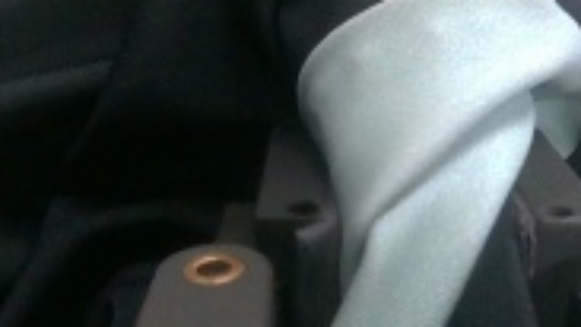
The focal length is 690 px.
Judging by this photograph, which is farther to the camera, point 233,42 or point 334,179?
point 233,42

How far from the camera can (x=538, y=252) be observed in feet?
0.275

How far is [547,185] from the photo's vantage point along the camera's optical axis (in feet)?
0.299

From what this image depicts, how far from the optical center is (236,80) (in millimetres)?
123

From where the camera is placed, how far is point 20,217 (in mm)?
147

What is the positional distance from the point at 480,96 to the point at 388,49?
1.4cm

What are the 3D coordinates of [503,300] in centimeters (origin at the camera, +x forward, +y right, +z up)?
(8.2, 2.6, -1.7)

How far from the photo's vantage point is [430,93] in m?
0.089

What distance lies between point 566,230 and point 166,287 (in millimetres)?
49

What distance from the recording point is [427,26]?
0.093 metres

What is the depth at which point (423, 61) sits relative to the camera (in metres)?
0.091

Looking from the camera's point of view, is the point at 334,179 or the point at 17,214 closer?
the point at 334,179

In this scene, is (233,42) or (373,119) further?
(233,42)

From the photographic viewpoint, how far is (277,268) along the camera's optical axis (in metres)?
0.085

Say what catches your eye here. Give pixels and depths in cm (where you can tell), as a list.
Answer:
- mint-green fabric (427, 173): 8.6 cm
- black fabric (74, 106)

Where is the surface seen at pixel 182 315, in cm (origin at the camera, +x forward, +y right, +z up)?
(7.1, -1.1, -1.6)
